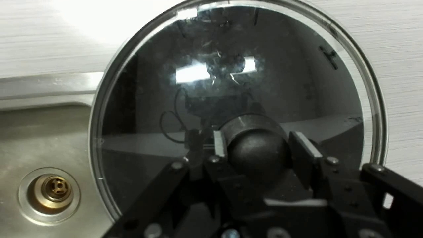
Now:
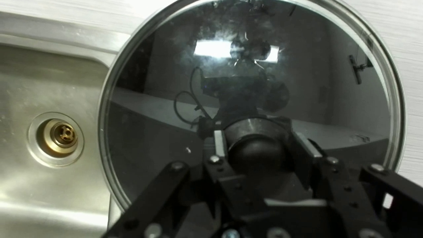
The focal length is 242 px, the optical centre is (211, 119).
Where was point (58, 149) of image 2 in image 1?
[54, 205]
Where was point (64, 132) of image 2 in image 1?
[56, 186]
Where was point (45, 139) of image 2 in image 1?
[37, 198]
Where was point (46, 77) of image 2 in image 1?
[25, 135]
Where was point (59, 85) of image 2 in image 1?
[40, 140]
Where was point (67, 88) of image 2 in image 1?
[50, 140]
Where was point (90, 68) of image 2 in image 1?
[69, 115]
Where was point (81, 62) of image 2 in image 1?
[58, 111]
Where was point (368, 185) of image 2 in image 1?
on the gripper
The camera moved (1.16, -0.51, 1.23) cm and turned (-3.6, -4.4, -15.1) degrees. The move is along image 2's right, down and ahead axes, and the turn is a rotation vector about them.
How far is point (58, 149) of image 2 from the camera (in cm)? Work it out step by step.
Same point in image 1: (54, 205)
Lens distortion: small
Without the rotation = (54, 205) rotated by (3.6, 4.4, 15.1) degrees = (67, 146)
Parallax in x = 67 − 58 = 9 px, too small to triangulate
Estimated depth ≈ 52.1 cm
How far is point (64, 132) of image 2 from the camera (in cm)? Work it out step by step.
Same point in image 1: (56, 186)
Lens distortion: small
Without the rotation = (56, 186) rotated by (3.6, 4.4, 15.1) degrees = (73, 130)
Parallax in x = 73 − 64 = 9 px, too small to triangulate
Estimated depth ≈ 52.7 cm
